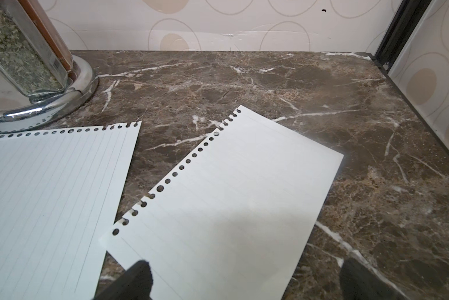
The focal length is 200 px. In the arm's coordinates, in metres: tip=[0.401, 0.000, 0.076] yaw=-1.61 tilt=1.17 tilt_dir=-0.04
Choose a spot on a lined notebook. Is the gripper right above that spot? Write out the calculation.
Lined notebook: pixel (218, 228)
Where the gripper would land: (245, 291)
Gap right in the image ≈ -0.025 m
Gap up in the image ≈ 0.044 m
Image right, in the arm's axes = (cos(yaw), sin(yaw)) = (cos(-1.61), sin(-1.61)) = (-0.039, -0.999)
Image up, in the arm's axes = (-sin(yaw), cos(yaw)) = (0.999, -0.039)
Move = gap right · image right + gap up · image up = -0.025 · (-0.039, -0.999) + 0.044 · (0.999, -0.039) = (0.045, 0.023) m
Goal = tip + move = (0.401, 0.000) + (0.045, 0.023) = (0.446, 0.023) m
Distance to move = √(0.045² + 0.023²) = 0.051 m
Lined up (within 0.02 m)? 0.051 ≥ 0.02, so no
